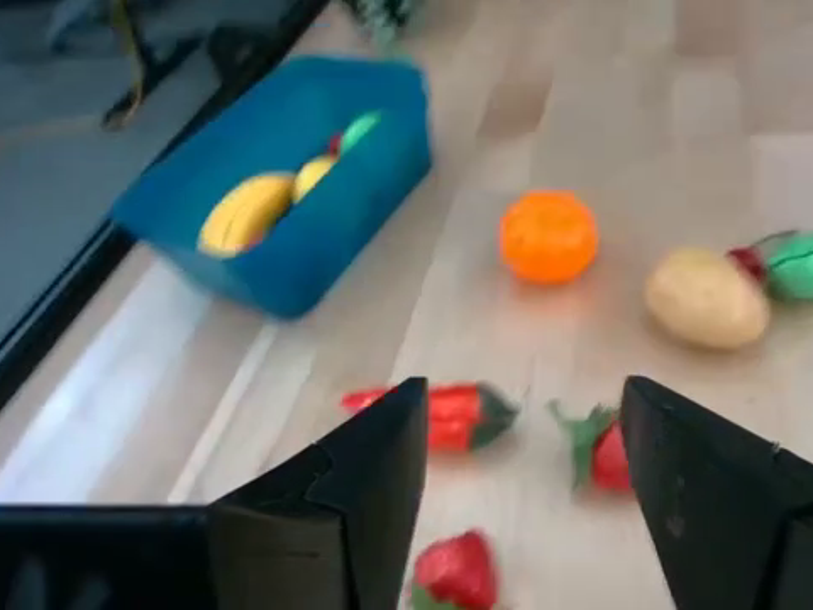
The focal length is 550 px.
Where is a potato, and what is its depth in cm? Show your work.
Pixel: (708, 305)
Endpoints: (657, 265), (756, 339)
Size in pixels = √((756 - 657)² + (339 - 265)²) = 124 px
True size ≈ 5.5 cm
Depth = focal length × true size / size in pixels = 550 × 5.5 / 124 = 24.4 cm
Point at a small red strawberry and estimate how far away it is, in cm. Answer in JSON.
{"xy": [456, 585], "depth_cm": 19.3}
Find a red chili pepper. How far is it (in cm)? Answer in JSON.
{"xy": [471, 414], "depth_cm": 23.5}
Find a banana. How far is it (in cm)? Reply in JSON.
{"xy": [253, 205], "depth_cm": 36.0}
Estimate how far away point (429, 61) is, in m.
0.503
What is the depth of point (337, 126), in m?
0.433
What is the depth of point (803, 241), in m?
0.260
